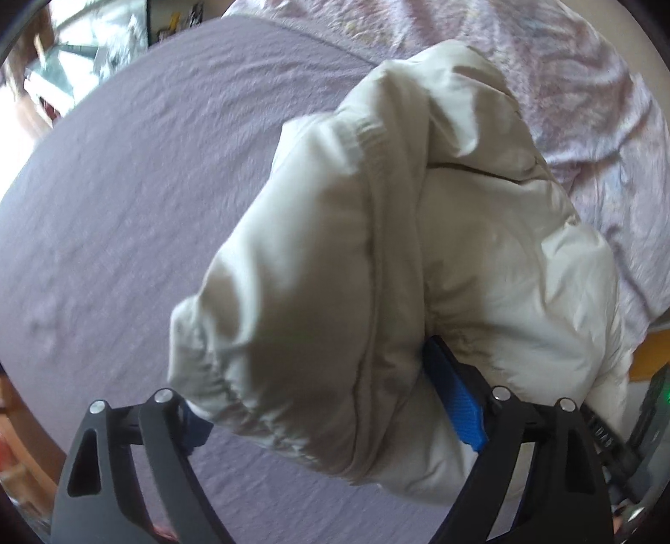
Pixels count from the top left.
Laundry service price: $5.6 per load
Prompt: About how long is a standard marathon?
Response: about 42.2 kilometres

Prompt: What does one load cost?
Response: One load costs $5.6.

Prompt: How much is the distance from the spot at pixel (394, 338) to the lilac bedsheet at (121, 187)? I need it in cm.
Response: roughly 17.7 centimeters

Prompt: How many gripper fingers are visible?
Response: There are two gripper fingers visible.

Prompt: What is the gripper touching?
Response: a puffy white garment or fabric

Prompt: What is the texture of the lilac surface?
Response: slightly wrinkled fabric

